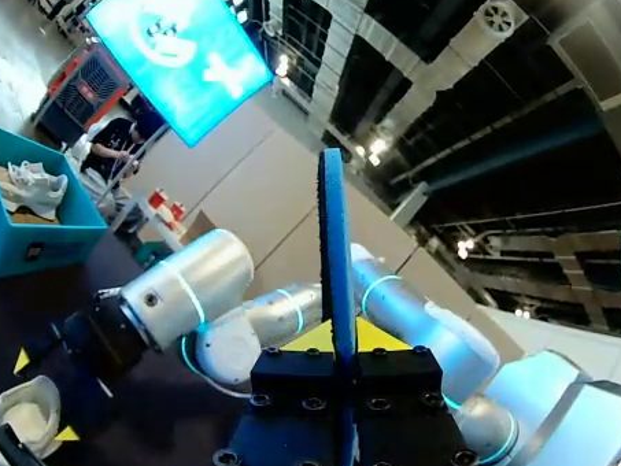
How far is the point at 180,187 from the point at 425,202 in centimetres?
750.6

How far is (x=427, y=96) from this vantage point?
5.395 metres

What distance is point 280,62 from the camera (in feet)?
26.481

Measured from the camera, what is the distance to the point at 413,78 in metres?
5.248

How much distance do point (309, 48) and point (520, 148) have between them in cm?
619.6

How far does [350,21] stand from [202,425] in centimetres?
677.4

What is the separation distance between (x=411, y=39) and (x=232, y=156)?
470.8 cm

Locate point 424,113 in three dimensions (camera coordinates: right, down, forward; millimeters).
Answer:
(2643, -2826, 6043)

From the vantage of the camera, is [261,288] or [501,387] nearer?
[501,387]

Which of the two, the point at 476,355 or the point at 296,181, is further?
the point at 296,181

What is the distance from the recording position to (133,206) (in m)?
1.764

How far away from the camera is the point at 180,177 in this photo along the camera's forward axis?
235.6cm

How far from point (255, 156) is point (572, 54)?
4.788m

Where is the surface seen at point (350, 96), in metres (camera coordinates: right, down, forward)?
(1.077, -3.933, 7.672)

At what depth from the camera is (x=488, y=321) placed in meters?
2.071

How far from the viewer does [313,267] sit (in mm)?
2208

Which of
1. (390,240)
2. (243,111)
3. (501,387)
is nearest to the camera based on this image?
(501,387)

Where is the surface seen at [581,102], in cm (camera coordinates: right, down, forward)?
(451.5, -214.2, 287.1)

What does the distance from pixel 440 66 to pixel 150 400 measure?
6.053 meters

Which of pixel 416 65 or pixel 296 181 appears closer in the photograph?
pixel 296 181

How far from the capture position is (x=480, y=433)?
300 millimetres

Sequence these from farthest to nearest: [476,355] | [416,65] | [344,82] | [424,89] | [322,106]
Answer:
[322,106] → [344,82] → [424,89] → [416,65] → [476,355]

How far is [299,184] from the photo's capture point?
7.553 ft
